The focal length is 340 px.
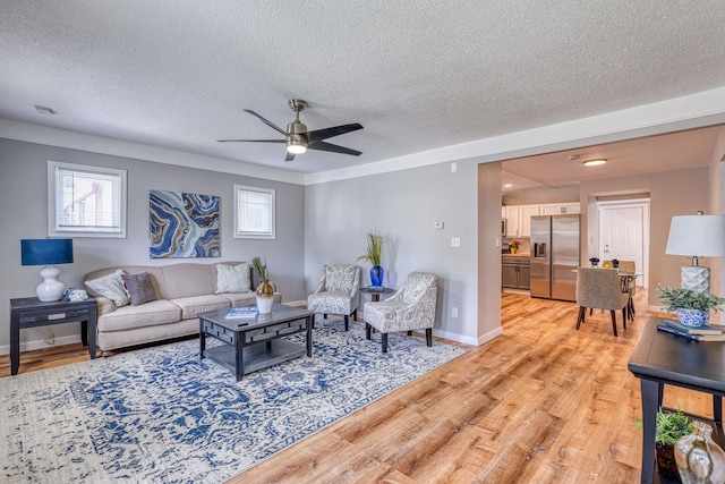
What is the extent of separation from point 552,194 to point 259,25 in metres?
7.76

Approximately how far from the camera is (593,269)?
15.5 feet

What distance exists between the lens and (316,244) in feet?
20.6

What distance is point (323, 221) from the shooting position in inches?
242

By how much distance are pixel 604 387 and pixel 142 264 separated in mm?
5379

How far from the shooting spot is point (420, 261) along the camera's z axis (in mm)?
4762

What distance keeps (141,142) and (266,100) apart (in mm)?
2457

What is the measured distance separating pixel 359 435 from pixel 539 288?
247 inches

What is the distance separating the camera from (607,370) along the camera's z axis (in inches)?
132

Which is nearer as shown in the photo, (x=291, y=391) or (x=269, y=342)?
(x=291, y=391)

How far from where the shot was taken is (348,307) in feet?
15.4

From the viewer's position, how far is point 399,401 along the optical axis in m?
2.71

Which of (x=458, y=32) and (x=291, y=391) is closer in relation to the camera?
(x=458, y=32)

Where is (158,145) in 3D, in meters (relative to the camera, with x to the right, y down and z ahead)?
(-2.73, -1.29, 4.58)

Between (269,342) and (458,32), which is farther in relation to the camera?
(269,342)

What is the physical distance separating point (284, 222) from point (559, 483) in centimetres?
527

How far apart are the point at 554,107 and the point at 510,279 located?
18.8 feet

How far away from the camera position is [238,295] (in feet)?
15.6

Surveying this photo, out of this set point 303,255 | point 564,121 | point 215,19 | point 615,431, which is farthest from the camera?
point 303,255

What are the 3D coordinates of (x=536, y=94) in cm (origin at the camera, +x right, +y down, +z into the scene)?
(145, -123, 286)

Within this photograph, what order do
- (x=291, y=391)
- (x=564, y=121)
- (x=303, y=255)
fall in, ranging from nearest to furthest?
(x=291, y=391) < (x=564, y=121) < (x=303, y=255)

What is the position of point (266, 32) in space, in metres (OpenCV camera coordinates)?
(-0.56, -1.24, 2.03)

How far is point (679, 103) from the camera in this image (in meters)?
2.88
